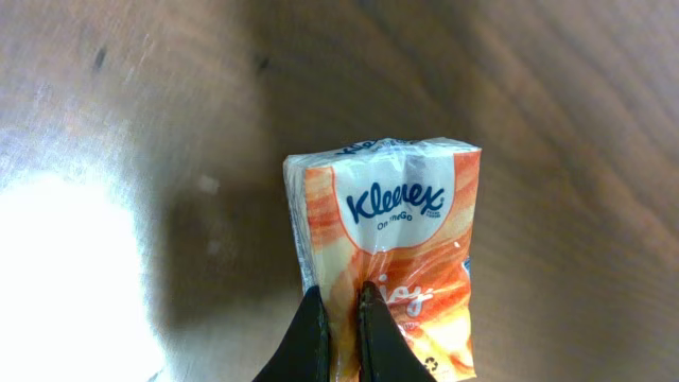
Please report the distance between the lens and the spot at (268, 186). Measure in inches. 3.9
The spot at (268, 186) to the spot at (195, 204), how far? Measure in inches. 0.8
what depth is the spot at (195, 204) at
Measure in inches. 3.6
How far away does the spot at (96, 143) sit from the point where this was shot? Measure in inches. 3.2
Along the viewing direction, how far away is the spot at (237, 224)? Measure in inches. 3.8
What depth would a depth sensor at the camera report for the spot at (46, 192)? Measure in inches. 3.2
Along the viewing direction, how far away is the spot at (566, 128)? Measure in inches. 5.5
